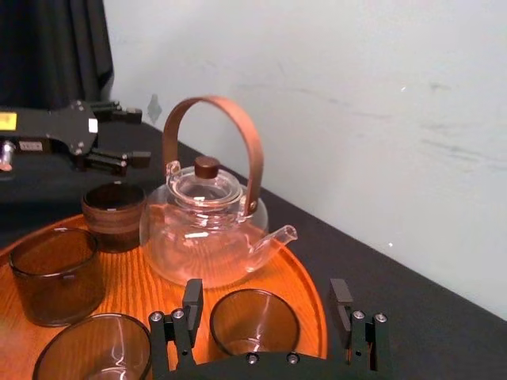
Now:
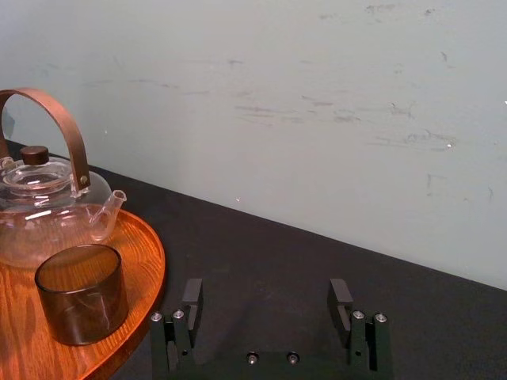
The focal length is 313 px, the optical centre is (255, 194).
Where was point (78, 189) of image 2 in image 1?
[245, 214]
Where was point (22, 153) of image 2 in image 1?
[196, 164]
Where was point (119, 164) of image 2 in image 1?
hidden
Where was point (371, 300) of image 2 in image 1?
out of view
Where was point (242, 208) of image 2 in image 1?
[394, 257]
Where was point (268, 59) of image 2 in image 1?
[494, 89]
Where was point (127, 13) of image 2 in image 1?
[309, 17]
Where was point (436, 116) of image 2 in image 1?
out of view
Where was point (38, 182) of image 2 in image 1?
[203, 198]
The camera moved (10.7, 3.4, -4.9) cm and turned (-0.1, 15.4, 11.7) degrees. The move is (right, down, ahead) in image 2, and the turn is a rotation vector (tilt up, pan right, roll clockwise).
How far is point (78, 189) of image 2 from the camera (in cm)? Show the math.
Same point in image 1: (245, 214)
Lens distortion: small
Without the rotation = (245, 214) rotated by (0.1, -15.4, -11.7) degrees = (163, 225)
Shift in x = 163 - 78 = 85 px
Pixels from centre = 163 - 255 = -92 px
Depth = (focal length * move right - pixels from centre * move ahead) / shift = (313 * 10.7 - (-92) * (-4.9)) / 85 = (3349.1 - 450.8) / 85 = 2898.3 / 85 = 34.1 cm
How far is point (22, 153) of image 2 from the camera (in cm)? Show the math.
Same point in image 1: (196, 164)
Lens distortion: small
Without the rotation = (196, 164) rotated by (0.1, -15.4, -11.7) degrees = (97, 183)
Shift in x = 97 - 22 = 75 px
Pixels from centre = 97 - 255 = -158 px
Depth = (focal length * move right - pixels from centre * move ahead) / shift = (313 * 10.7 - (-158) * (-4.9)) / 75 = (3349.1 - 774.2) / 75 = 2574.9 / 75 = 34.3 cm
